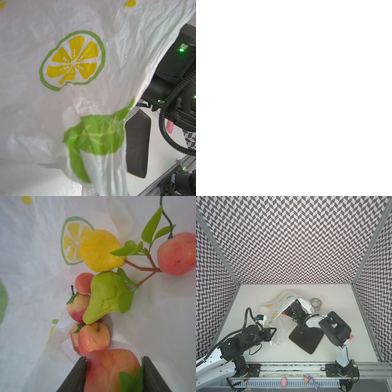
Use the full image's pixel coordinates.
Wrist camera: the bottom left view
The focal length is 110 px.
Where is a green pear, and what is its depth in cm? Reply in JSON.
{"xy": [102, 299], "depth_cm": 14.0}
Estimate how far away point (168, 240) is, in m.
0.111
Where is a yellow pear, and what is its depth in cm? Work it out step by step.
Position in the image: (101, 250)
Edge pixels: (82, 259), (119, 242)
Apparent span = sqrt((119 - 82)^2 + (259 - 242)^2) = 41 px
Physical span ≈ 4.8 cm
Distance = focal length * physical span / apparent span = 110 * 4.8 / 41 = 12.9 cm
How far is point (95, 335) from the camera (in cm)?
16.6
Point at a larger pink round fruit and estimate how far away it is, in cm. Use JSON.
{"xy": [180, 253], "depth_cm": 10.1}
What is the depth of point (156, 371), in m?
0.073
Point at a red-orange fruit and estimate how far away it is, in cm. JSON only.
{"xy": [107, 367], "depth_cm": 8.1}
